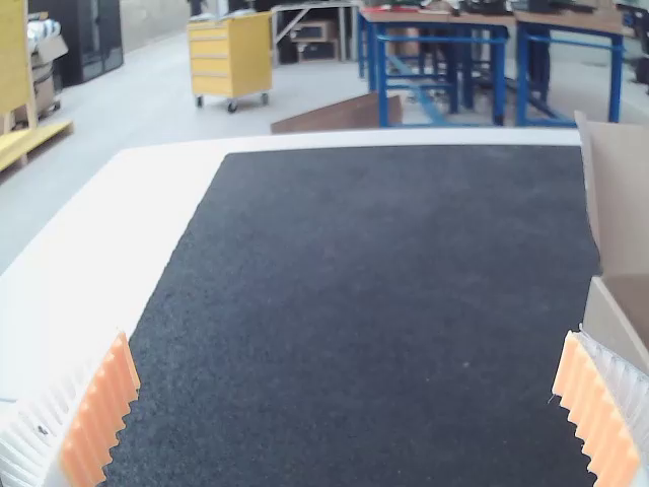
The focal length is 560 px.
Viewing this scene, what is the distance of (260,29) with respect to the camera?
4.309 metres

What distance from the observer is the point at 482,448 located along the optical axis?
0.342 metres

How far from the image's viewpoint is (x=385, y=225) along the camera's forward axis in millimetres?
656

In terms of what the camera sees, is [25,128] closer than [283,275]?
No

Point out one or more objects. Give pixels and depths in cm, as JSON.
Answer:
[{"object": "worktop", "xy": [102, 255], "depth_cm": 61.9}]

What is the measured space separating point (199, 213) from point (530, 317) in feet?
1.455

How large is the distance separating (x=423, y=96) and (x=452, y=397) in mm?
3720

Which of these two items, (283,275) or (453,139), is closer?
(283,275)

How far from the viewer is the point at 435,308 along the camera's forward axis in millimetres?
496

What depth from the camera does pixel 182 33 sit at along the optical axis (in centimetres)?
862.9

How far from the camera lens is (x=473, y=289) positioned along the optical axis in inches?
20.63

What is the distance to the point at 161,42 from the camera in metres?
8.308

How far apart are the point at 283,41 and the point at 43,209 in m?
4.490

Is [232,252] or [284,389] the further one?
[232,252]

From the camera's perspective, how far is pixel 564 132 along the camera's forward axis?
3.467 feet

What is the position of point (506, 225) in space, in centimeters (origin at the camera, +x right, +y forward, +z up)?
(18.8, 64.9, 3.3)

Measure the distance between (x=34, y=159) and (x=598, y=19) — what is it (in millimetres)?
4250

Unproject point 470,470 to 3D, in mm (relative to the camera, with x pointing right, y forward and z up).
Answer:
(77, 325, -138)
